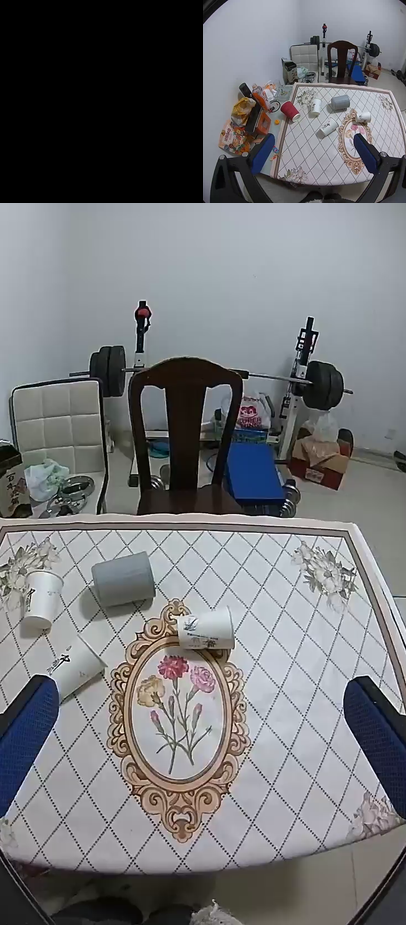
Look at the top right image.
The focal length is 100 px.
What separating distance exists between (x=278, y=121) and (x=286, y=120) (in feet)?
0.173

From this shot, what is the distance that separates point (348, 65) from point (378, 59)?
45.21 inches

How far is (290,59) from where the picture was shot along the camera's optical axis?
4.565 feet

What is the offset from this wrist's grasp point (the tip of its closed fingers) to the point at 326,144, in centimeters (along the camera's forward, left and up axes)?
(34.5, -10.2, -19.3)

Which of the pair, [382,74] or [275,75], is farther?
[382,74]

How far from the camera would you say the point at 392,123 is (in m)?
0.460

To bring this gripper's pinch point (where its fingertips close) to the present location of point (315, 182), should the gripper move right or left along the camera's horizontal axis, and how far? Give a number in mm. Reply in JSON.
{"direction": "right", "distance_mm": 32}

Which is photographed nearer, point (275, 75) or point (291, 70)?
point (275, 75)

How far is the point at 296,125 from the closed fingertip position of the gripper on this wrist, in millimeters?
460

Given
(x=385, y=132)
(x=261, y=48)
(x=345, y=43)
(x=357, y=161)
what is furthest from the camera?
(x=345, y=43)

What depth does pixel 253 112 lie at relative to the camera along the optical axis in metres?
0.515

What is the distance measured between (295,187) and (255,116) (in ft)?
2.020

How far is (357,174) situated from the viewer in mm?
332

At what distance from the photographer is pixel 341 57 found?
1.132 meters

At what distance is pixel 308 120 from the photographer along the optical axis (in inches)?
22.95

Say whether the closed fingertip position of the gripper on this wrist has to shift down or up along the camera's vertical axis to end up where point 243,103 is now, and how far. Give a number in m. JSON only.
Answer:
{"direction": "up", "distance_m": 0.036}

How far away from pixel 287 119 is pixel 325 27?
1.874 meters

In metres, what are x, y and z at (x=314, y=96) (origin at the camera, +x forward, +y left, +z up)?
(0.703, -0.074, 0.038)

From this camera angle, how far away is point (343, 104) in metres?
0.551

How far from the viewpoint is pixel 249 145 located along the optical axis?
487mm

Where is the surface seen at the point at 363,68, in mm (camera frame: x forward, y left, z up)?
(1946, -1418, 843)

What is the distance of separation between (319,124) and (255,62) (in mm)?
661

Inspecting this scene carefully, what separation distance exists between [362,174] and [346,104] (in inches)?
17.11

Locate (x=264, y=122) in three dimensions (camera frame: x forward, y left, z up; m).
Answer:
(0.535, 0.242, -0.121)

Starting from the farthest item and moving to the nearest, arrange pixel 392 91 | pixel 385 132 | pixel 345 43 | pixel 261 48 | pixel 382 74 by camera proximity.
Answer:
1. pixel 382 74
2. pixel 392 91
3. pixel 345 43
4. pixel 261 48
5. pixel 385 132

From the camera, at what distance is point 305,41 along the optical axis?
78.07 inches

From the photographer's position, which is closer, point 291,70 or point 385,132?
point 385,132
